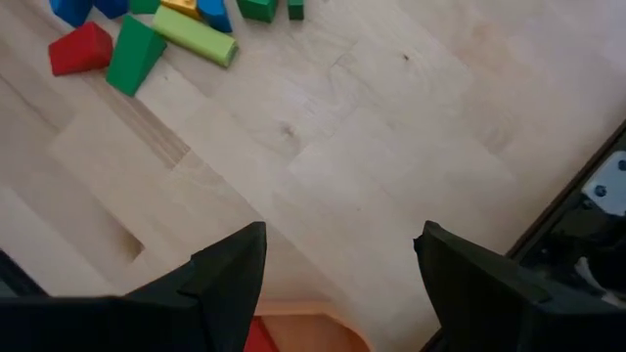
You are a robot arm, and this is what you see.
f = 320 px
the red block seen at (81,52) offset from gripper (L/R) (centimeters; count right as positive) = -21.8
required vertical gripper shift to the long blue block seen at (218,14), wrist frame (centimeters; count down as positive) = -9.3
end effector tip to the long green block seen at (140,47) distance (centimeters) = 27.3
lateral move to align with the long blue block seen at (218,14) (centimeters; positive means right) = -9.3
the long blue block seen at (218,14) depth along approach from fingertips (centimeters) = 20.6
